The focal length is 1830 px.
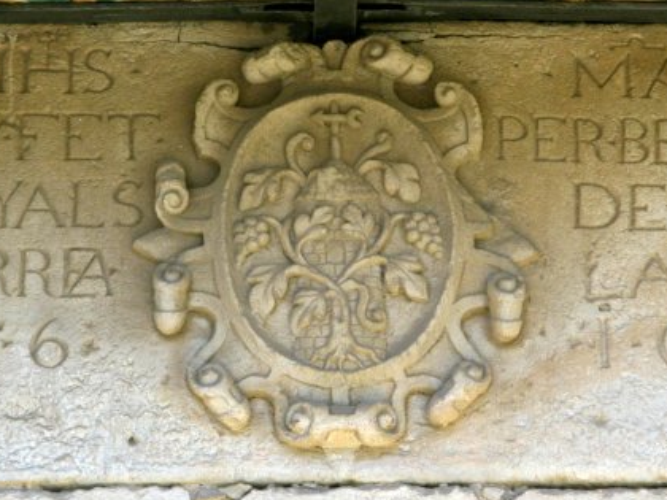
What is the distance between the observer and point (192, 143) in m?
4.30

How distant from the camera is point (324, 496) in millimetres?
3999

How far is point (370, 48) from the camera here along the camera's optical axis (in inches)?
170

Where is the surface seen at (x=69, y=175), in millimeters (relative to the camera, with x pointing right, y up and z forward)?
(-617, 174, 4272)

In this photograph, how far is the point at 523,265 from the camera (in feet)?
13.8

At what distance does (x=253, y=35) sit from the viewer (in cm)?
440

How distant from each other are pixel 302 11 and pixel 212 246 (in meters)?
0.61

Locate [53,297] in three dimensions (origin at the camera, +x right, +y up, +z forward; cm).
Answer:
(-64, -11, 417)

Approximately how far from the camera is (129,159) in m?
4.29

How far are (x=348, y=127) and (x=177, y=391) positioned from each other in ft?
2.44

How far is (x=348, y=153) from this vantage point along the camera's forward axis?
14.0 feet

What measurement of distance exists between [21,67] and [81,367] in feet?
2.53

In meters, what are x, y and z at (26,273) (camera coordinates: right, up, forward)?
(-0.70, -0.05, 4.19)

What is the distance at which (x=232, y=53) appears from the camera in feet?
14.4

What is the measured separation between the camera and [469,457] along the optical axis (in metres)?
4.03

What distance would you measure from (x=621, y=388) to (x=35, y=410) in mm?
1310

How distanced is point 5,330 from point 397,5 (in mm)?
1189

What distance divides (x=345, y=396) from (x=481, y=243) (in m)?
0.49
